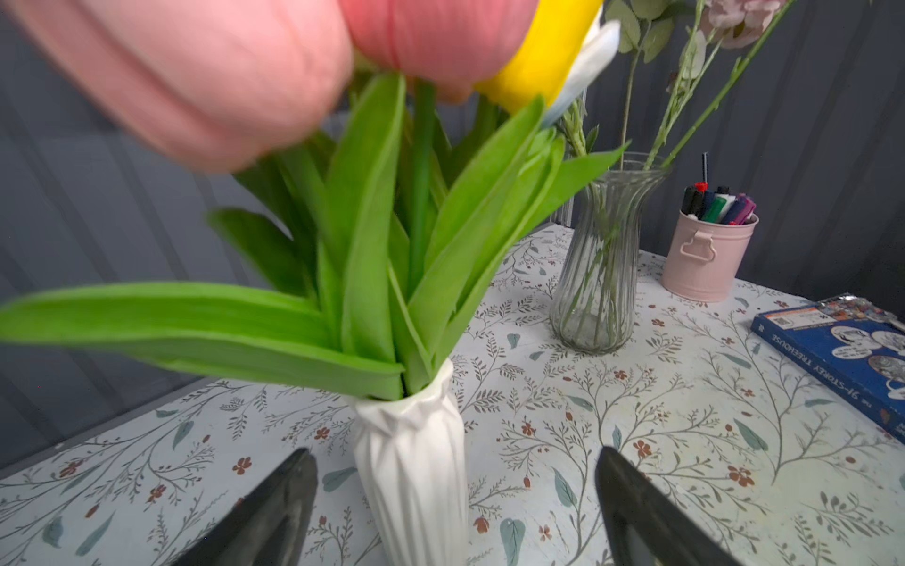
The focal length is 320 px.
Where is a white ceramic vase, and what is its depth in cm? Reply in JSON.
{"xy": [410, 433], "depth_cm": 14.4}
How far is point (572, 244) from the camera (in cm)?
36.8
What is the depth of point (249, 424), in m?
0.344
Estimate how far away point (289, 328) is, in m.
0.084
